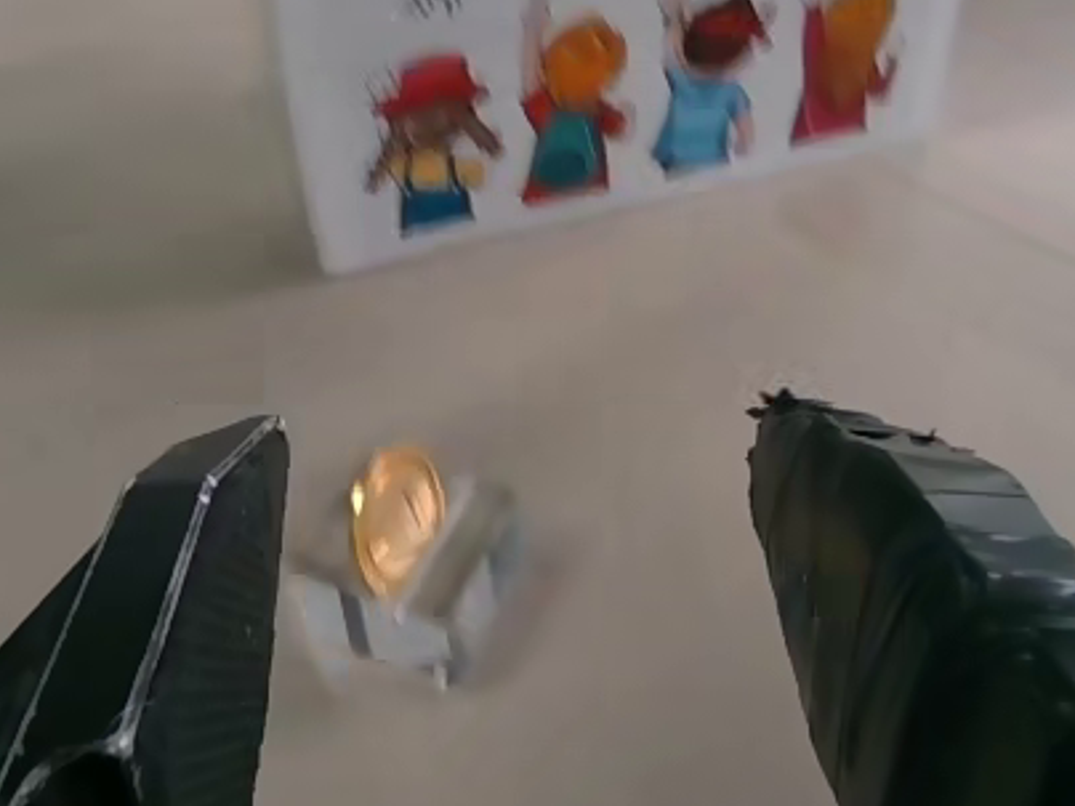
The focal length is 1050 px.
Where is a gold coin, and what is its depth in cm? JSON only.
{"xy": [395, 496], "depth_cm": 17.2}
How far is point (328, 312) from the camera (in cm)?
24.6
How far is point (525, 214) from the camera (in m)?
0.249
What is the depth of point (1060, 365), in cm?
20.6
